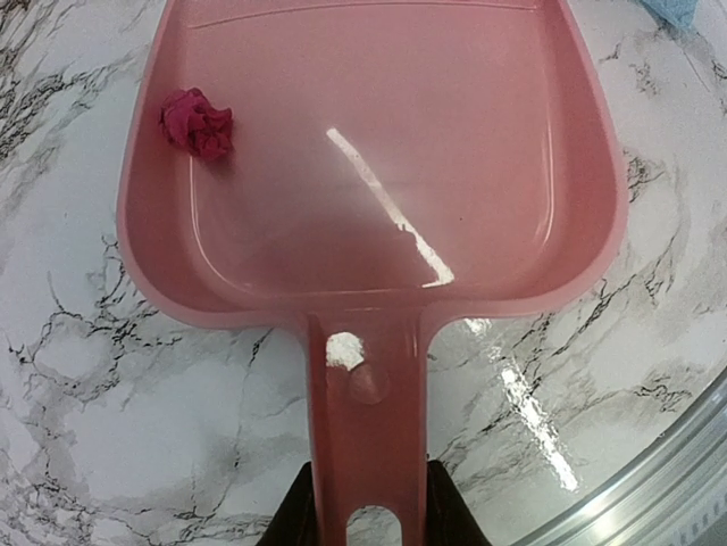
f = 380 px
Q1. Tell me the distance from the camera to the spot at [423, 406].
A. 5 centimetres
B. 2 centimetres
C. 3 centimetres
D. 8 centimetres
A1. D

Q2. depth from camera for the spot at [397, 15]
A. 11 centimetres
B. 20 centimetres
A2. A

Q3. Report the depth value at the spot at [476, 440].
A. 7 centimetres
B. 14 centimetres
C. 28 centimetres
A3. B

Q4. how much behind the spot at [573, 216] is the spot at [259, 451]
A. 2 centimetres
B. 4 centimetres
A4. B

